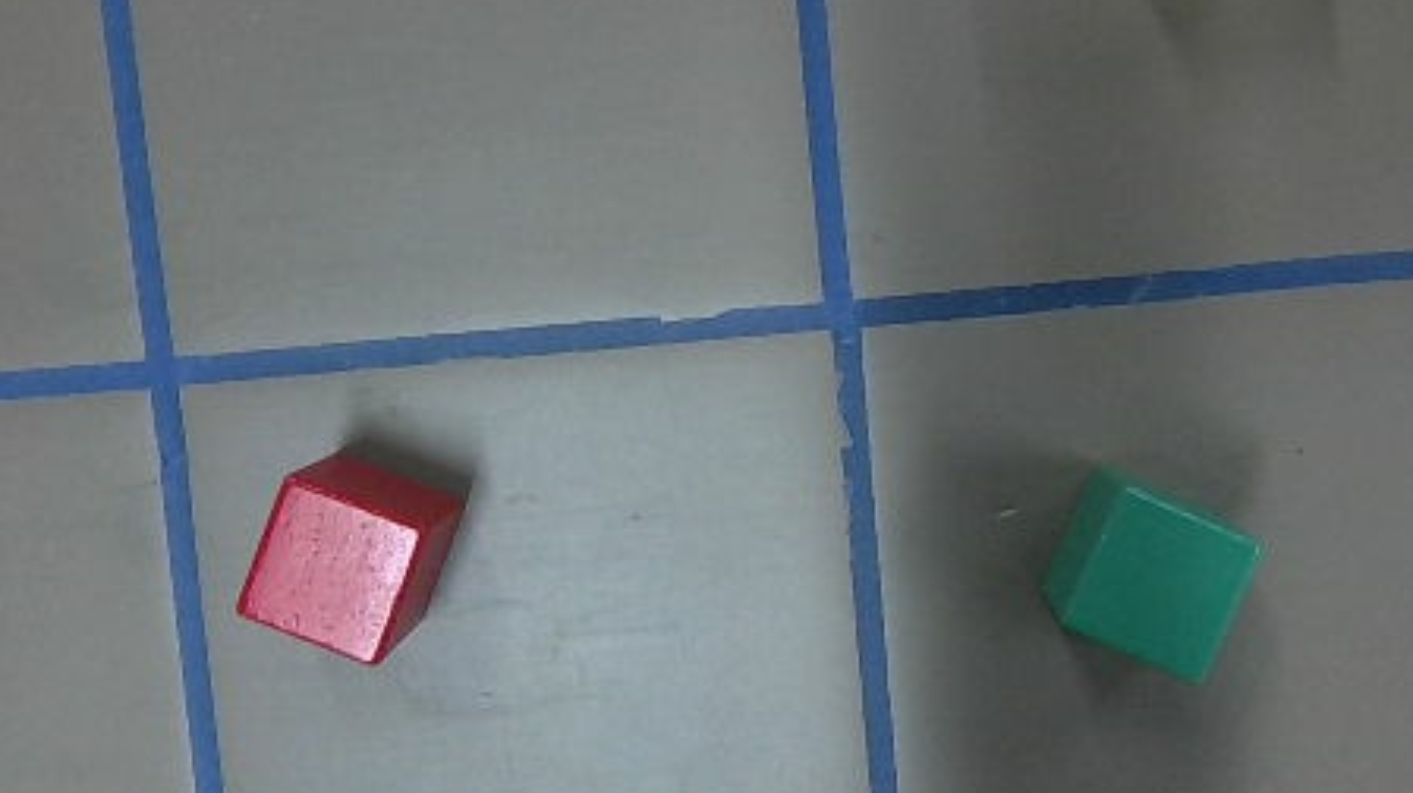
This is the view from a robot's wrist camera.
Moving a pointer rightward across the image, is the red block @ 354,545 reached after the green cube @ 1147,577?
Answer: no
If the photo is flipped horizontally, on which side of the green cube @ 1147,577 would the red block @ 354,545 appear: right or left?
Answer: right
